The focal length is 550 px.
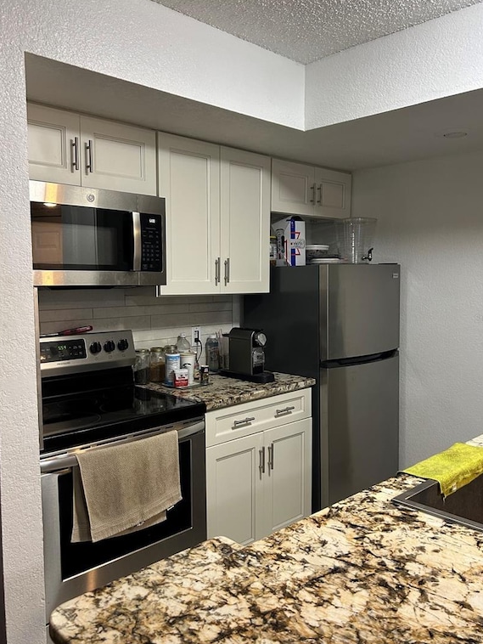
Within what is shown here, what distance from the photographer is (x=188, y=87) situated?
6.78 ft

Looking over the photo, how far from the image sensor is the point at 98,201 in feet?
7.13

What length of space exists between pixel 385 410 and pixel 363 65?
6.12 ft

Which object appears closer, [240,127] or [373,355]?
[240,127]

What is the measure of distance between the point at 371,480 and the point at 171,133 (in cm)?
217

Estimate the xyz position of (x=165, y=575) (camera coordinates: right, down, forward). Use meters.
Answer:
(-0.13, 0.45, 0.97)

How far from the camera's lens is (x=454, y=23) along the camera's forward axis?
2013 mm

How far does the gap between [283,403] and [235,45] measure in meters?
1.65

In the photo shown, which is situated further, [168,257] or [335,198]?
[335,198]

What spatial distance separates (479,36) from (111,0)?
1.30m

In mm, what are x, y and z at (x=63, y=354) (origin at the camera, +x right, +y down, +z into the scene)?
(-780, 143, 2395)

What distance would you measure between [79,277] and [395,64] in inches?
60.1

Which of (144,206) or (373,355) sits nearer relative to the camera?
(144,206)

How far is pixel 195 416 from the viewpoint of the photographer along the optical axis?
233cm

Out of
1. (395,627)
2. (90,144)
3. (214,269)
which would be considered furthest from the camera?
(214,269)

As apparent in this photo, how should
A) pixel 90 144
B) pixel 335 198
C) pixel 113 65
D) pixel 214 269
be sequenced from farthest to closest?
pixel 335 198, pixel 214 269, pixel 90 144, pixel 113 65

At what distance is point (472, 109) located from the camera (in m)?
2.19

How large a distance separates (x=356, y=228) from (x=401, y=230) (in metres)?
0.28

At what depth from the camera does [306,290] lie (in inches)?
114

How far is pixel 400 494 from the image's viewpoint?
1.32 metres

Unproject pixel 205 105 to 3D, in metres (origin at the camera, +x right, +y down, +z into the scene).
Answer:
(-0.14, -0.86, 2.16)

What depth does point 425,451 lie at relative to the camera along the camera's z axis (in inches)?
128

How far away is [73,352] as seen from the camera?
95.6 inches
